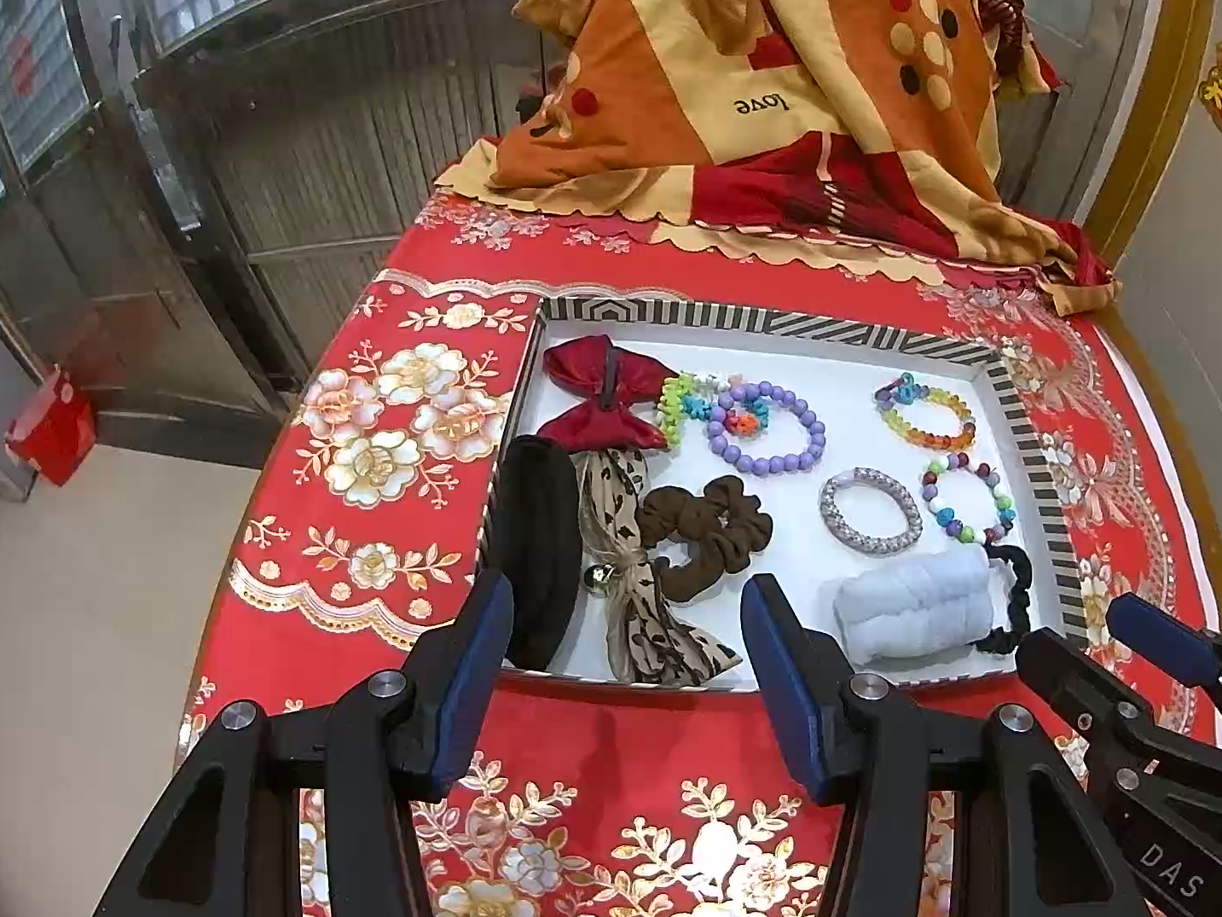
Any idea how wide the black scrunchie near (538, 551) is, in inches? I'd say 1.6in.
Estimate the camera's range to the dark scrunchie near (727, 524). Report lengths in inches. Looks like 10.3in.
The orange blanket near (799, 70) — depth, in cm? 41.0cm from the camera.
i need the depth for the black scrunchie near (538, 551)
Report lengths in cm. Depth: 22.2cm.
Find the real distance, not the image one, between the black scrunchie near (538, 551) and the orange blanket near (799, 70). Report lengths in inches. Approximately 20.7in.
